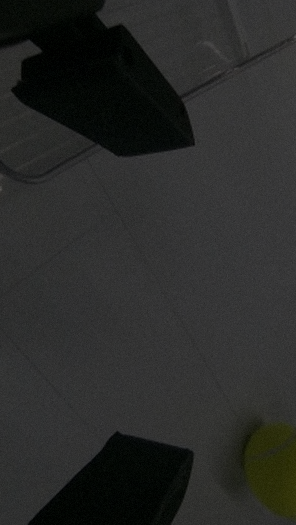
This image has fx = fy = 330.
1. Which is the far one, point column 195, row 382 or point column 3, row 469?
Point column 195, row 382
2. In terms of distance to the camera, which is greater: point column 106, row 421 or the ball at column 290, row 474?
The ball at column 290, row 474
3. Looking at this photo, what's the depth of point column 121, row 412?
About 0.202 m
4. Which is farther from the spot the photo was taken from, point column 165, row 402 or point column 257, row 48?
Point column 257, row 48
